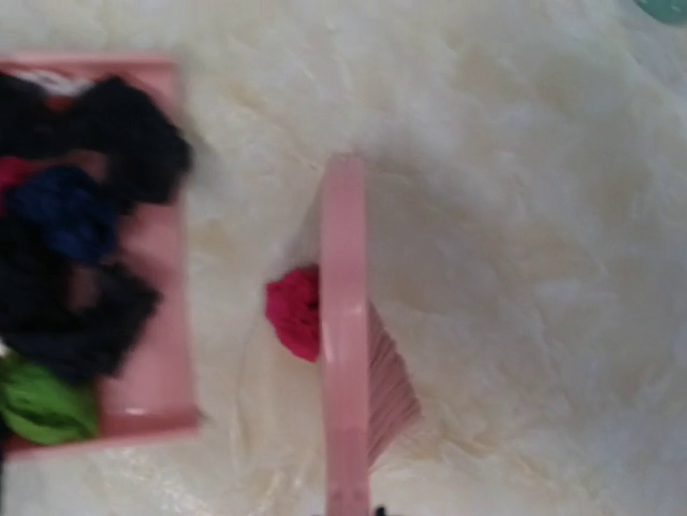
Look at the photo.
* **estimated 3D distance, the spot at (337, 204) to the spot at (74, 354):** 111 millimetres
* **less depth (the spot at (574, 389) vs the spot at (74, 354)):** The spot at (74, 354)
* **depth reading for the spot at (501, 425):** 240 millimetres
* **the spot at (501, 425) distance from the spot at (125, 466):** 166 millimetres
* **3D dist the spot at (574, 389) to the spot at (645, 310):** 56 millimetres
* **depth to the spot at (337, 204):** 125 millimetres
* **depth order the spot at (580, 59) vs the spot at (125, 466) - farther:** The spot at (580, 59)
